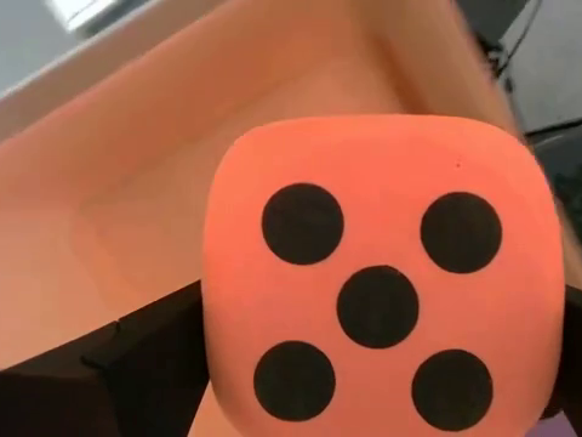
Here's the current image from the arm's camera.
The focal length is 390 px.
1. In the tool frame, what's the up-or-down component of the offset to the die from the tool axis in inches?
Offset is 0.6 in up.
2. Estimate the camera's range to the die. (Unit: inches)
3.1 in from the camera.
